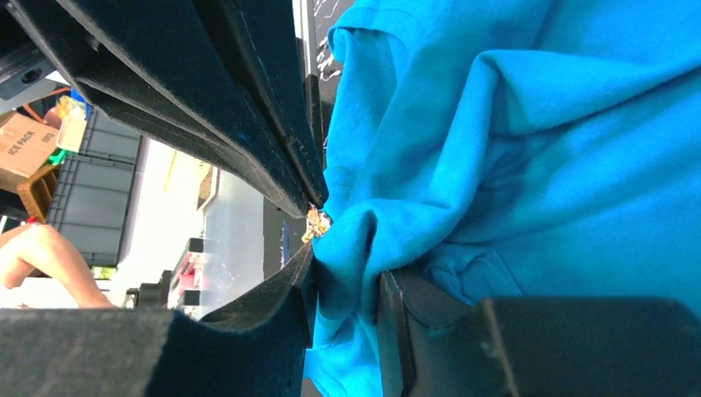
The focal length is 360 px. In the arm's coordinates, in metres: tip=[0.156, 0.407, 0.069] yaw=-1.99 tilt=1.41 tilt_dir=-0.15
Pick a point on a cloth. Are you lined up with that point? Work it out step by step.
Cloth: at (514, 157)
Where the gripper would land, going straight down: (426, 259)
Offset right in the image ≈ 0.063 m
Offset up in the image ≈ 0.023 m
Image right, in the arm's axes = (cos(yaw), sin(yaw)) = (cos(-1.99), sin(-1.99)) = (-0.407, -0.913)
Image up, in the arm's axes = (-sin(yaw), cos(yaw)) = (0.913, -0.407)
Move = offset right × image right + offset up × image up = 0.063 × (-0.407, -0.913) + 0.023 × (0.913, -0.407) = (-0.005, -0.067) m
Target = tip + move = (0.156, 0.407) + (-0.005, -0.067) = (0.151, 0.340) m
Length of the move = √((-0.005)² + (-0.067)²) = 0.067 m
Lined up (within 0.02 m)? 0.067 ≥ 0.02, so no
